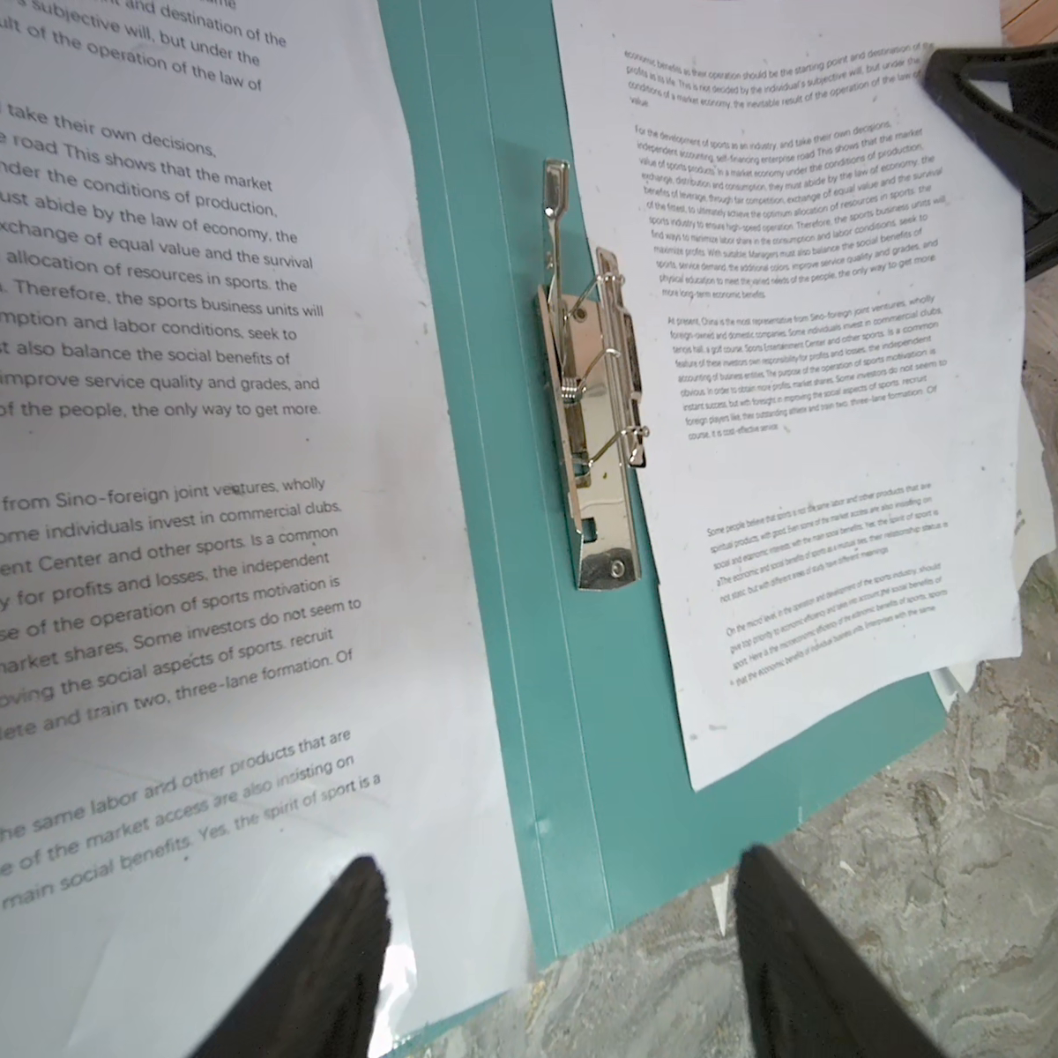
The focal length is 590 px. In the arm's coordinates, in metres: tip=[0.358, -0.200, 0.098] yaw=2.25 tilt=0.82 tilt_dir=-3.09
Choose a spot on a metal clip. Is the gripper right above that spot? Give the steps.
Metal clip: at (585, 328)
Where the gripper would land: (395, 790)
Offset right in the image ~ 0.057 m
Offset up in the image ~ 0.137 m
Image right, in the arm's axes = (cos(yaw), sin(yaw)) = (cos(2.25), sin(2.25)) = (-0.628, 0.778)
Image up, in the arm's axes = (-sin(yaw), cos(yaw)) = (-0.778, -0.628)
Move = offset right * image right + offset up * image up = 0.057 * (-0.628, 0.778) + 0.137 * (-0.778, -0.628) = (-0.142, -0.042) m
New position = tip + move = (0.358, -0.200) + (-0.142, -0.042) = (0.216, -0.242) m
Length of the move = sqrt((-0.142)**2 + (-0.042)**2) = 0.148 m
Lined up (within 0.02 m)? 0.148 >= 0.02, so no
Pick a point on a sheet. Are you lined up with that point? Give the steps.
Sheet: at (109, 677)
Where the gripper would land: (395, 790)
Offset right in the image ~ -0.066 m
Offset up in the image ~ 0.030 m
Image right, in the arm's axes = (cos(yaw), sin(yaw)) = (cos(2.25), sin(2.25)) = (-0.628, 0.778)
Image up, in the arm's axes = (-sin(yaw), cos(yaw)) = (-0.778, -0.628)
Move = offset right * image right + offset up * image up = -0.066 * (-0.628, 0.778) + 0.030 * (-0.778, -0.628) = (0.018, -0.070) m
New position = tip + move = (0.358, -0.200) + (0.018, -0.070) = (0.376, -0.270) m
Length of the move = sqrt(0.018**2 + (-0.070)**2) = 0.072 m
Lined up (within 0.02 m)? 0.072 >= 0.02, so no
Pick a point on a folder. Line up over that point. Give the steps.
Folder: at (626, 839)
Where the gripper would land: (395, 790)
Offset right in the image ~ 0.082 m
Offset up in the image ~ -0.025 m
Image right, in the arm's axes = (cos(yaw), sin(yaw)) = (cos(2.25), sin(2.25)) = (-0.628, 0.778)
Image up, in the arm's axes = (-sin(yaw), cos(yaw)) = (-0.778, -0.628)
Move = offset right * image right + offset up * image up = 0.082 * (-0.628, 0.778) + (-0.025) * (-0.778, -0.628) = (-0.032, 0.079) m
New position = tip + move = (0.358, -0.200) + (-0.032, 0.079) = (0.326, -0.121) m
Length of the move = sqrt((-0.032)**2 + 0.079**2) = 0.085 m
Lined up already (within 0.02 m)? 0.085 >= 0.02, so no
